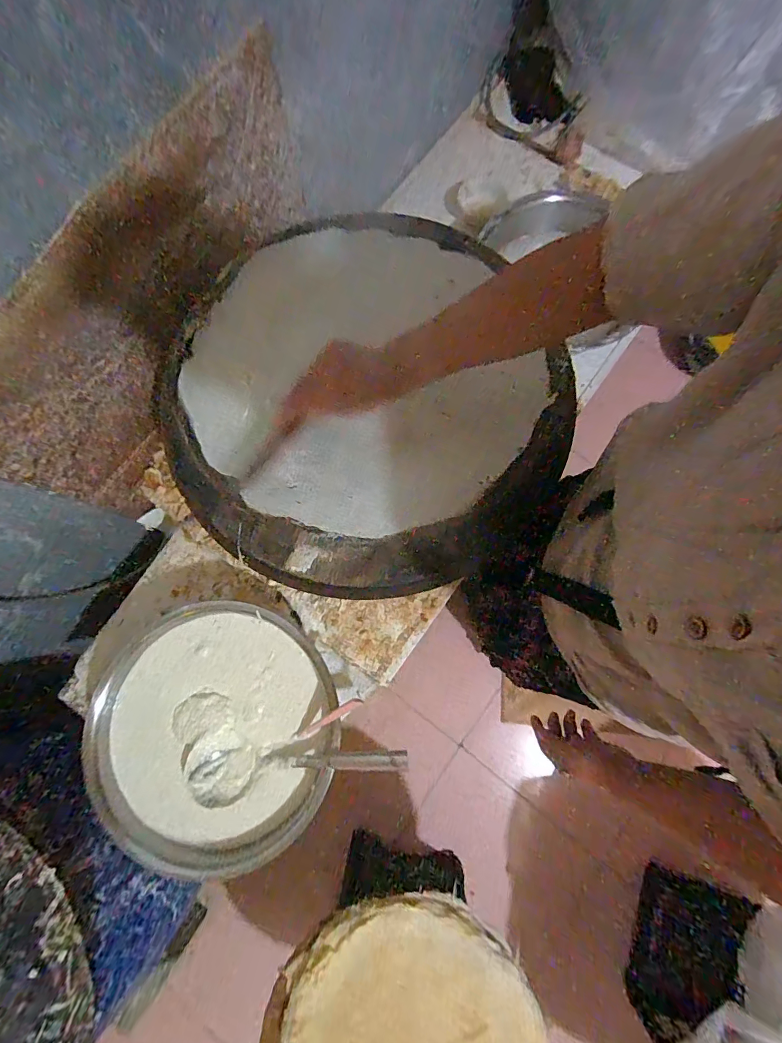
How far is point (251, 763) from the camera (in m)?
0.604
